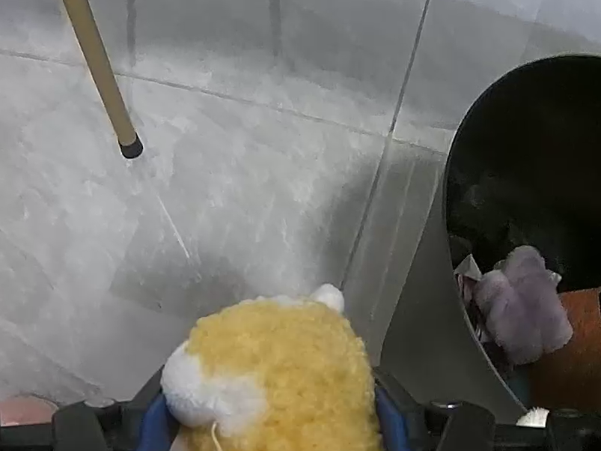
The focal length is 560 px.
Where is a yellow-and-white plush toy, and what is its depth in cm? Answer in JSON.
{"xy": [278, 408], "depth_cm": 11.6}
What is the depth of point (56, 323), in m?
0.494
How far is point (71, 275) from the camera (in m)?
0.513
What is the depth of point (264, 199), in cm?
53.7
